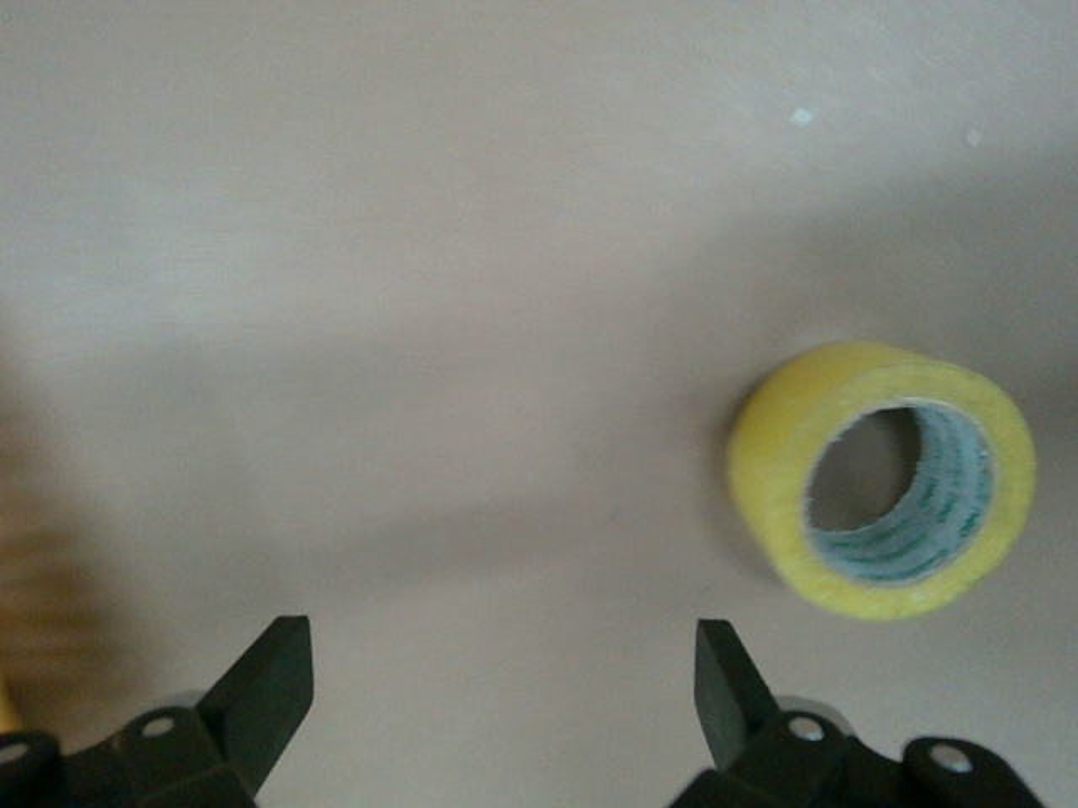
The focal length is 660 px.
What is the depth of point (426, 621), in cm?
32.2
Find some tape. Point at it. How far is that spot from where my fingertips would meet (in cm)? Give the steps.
Where the fingertips would meet: at (503, 657), depth ~ 16.4 cm
Tape: at (903, 564), depth ~ 27.5 cm
Ahead = object depth - fingertip depth = 27.5 - 16.4 = 11.1 cm
Right of the fingertips ~ 16.3 cm
Down from the fingertips ~ 0.3 cm
Straight-line distance = sqrt(ahead**2 + right**2 + down**2) = sqrt(11.1**2 + 16.3**2 + 0.3**2) = 19.7 cm
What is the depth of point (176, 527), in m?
0.306
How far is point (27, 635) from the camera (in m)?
0.317
